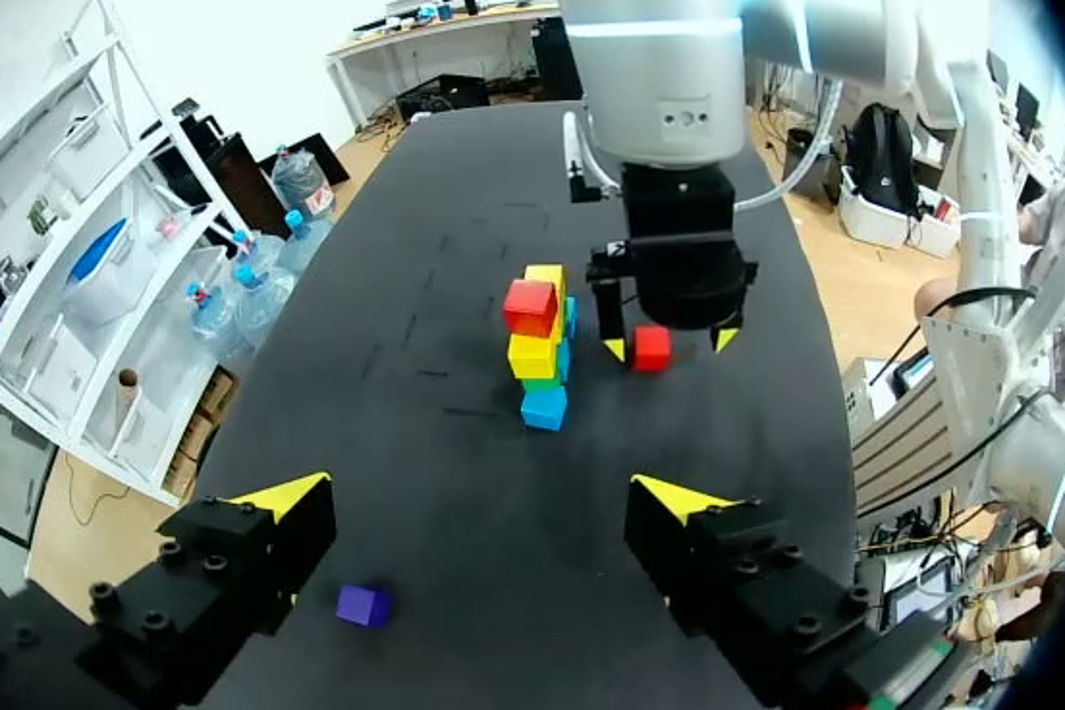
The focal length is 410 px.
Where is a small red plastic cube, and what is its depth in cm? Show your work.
Pixel: (529, 309)
Edge pixels: (530, 280), (530, 334)
Apparent size = 334 − 280 = 54 px
True size ≈ 3.8 cm
Distance from the camera = focal length × true size ÷ apparent size = 410 × 3.8 ÷ 54 = 28.9 cm
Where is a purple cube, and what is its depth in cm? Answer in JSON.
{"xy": [363, 604], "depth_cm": 25.3}
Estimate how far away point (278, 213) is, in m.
1.88
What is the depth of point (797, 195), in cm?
141.2
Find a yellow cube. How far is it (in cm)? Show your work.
Pixel: (533, 354)
Edge pixels: (508, 356), (556, 356)
Apparent size = 556 − 508 = 48 px
True size ≈ 3.4 cm
Distance from the camera = focal length × true size ÷ apparent size = 410 × 3.4 ÷ 48 = 29.0 cm
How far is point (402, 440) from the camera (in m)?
0.37
